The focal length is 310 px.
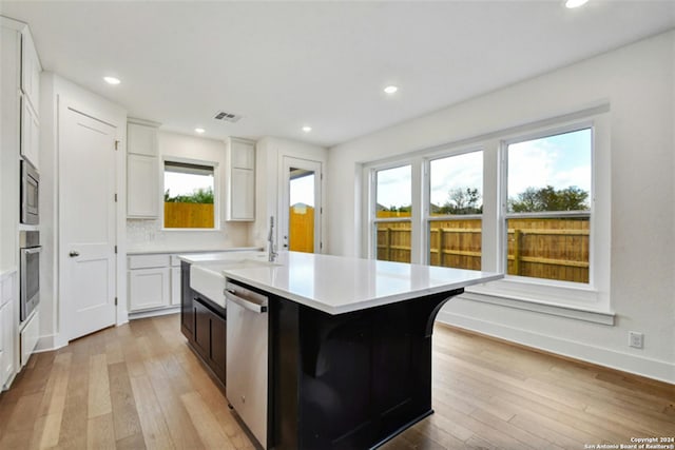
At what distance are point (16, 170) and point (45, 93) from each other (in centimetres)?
113

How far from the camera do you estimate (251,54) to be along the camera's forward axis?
8.72 feet

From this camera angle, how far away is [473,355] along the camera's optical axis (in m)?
2.87

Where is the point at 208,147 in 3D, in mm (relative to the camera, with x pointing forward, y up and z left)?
(5090, 1273, 2107)

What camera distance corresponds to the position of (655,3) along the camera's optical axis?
6.73 feet

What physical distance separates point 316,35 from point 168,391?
9.27 ft

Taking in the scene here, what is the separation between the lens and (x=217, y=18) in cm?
221

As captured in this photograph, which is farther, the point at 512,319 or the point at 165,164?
the point at 165,164

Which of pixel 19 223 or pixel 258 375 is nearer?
pixel 258 375

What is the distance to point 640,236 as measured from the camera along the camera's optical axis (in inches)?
96.1

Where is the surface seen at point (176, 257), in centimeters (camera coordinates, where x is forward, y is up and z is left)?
(422, -44, 218)

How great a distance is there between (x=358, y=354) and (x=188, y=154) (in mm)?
4490

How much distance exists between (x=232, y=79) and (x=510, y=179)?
10.2 feet

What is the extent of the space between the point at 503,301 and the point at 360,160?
2892 mm

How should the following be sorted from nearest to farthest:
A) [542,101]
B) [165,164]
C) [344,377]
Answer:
1. [344,377]
2. [542,101]
3. [165,164]

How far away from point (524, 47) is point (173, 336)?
14.0 feet

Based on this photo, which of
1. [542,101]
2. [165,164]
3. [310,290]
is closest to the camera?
[310,290]

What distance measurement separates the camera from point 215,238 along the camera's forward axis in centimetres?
514

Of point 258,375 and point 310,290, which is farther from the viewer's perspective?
point 258,375

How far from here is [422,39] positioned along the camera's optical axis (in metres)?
2.43

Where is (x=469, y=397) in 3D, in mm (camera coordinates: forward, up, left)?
(2131, -1181, -904)

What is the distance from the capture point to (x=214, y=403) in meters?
2.04

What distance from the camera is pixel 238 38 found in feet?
8.00
